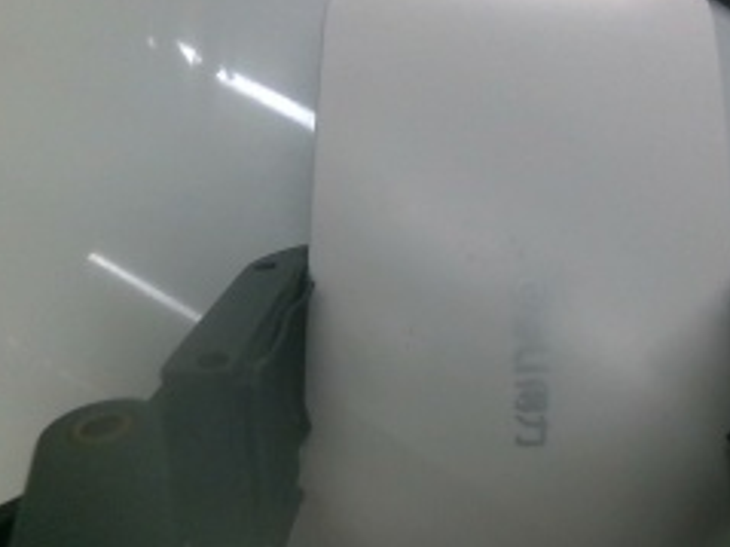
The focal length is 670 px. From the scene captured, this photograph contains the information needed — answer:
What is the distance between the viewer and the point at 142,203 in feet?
0.448

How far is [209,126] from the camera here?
0.446 ft

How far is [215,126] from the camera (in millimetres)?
136

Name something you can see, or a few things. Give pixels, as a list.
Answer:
- flat white plastic eraser (520, 285)

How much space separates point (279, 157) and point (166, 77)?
0.029 meters

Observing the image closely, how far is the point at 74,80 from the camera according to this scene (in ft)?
0.459

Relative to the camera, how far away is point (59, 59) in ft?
0.461

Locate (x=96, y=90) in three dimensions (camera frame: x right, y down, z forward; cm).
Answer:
(-5.3, -3.7, 13.9)

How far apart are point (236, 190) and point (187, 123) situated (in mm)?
17

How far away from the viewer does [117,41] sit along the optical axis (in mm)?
140

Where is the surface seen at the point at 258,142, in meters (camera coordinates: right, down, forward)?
(-0.020, -0.026, 0.134)

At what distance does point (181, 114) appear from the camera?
0.449 feet

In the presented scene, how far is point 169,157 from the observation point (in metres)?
0.136
